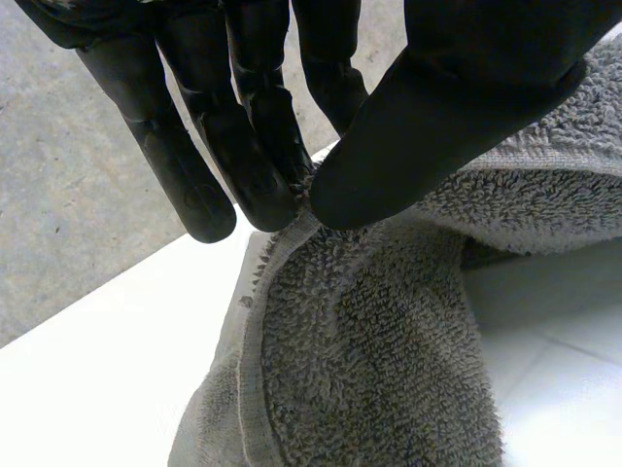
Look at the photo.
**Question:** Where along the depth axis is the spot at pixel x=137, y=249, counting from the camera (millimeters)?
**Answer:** About 588 mm

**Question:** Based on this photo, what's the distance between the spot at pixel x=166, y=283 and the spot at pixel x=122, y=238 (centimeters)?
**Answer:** About 13.6 cm

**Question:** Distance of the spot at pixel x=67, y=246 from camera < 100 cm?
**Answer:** Yes

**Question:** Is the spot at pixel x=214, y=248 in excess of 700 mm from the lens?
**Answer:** No

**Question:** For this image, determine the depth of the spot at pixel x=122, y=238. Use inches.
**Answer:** About 22.6 in

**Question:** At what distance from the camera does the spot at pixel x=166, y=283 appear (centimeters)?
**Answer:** About 49.8 cm

